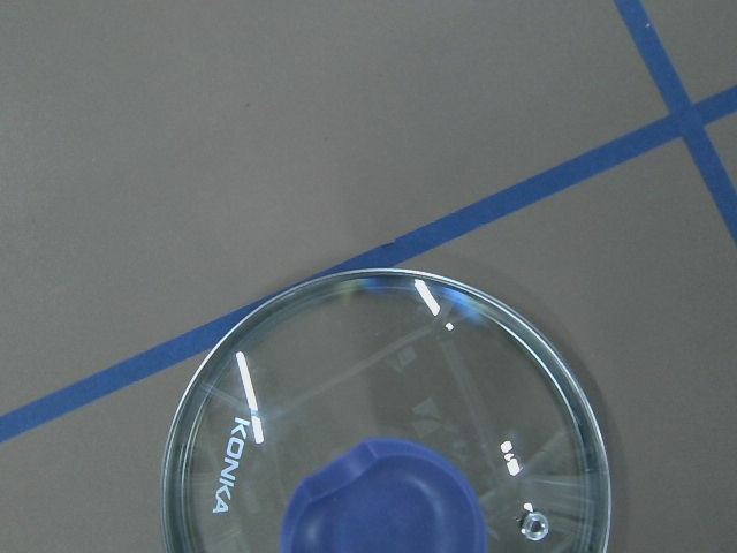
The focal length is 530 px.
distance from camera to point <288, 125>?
Approx. 8.9 inches
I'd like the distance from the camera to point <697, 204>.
Approx. 8.6 inches
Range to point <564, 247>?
Approx. 8.6 inches
